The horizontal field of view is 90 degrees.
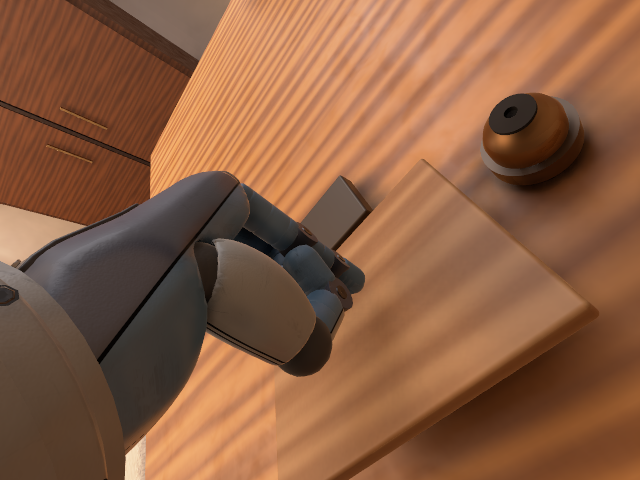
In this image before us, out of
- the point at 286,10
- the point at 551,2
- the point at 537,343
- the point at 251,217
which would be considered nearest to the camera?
the point at 537,343

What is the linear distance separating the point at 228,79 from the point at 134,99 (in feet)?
6.805

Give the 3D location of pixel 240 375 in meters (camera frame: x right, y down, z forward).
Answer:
(-0.077, 0.132, 0.310)

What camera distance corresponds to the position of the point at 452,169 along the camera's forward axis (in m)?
0.207

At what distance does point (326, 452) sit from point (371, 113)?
9.88 inches

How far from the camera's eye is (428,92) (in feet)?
0.786

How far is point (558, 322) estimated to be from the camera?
9.6cm

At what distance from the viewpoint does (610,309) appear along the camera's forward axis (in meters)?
0.134

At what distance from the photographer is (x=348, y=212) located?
0.239 metres

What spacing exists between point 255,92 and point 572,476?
52.3cm

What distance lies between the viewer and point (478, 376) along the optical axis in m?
0.107

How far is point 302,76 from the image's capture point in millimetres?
393

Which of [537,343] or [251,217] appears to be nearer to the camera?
[537,343]

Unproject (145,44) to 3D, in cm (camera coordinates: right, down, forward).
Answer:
(-112.7, -126.3, 206.1)

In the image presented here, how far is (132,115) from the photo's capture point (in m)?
2.281

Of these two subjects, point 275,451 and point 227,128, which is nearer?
point 275,451

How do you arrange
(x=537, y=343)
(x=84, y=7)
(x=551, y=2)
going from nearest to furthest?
1. (x=537, y=343)
2. (x=551, y=2)
3. (x=84, y=7)

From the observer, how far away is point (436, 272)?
0.461ft

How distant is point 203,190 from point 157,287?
1.65 inches

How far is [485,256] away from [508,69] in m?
0.144

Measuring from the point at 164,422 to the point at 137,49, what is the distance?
2.399 meters

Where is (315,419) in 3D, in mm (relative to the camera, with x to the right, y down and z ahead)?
(-2, 90, 159)

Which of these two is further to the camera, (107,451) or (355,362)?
(355,362)
